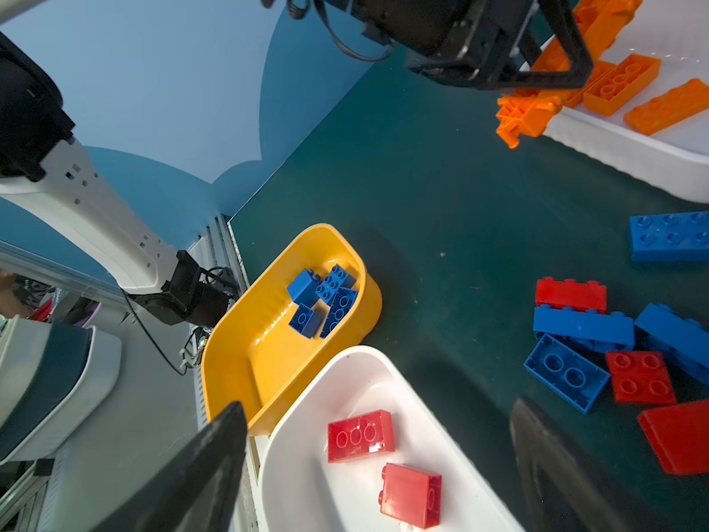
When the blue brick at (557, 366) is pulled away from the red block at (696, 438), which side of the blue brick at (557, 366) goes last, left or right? right
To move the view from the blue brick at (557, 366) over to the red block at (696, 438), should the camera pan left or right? right
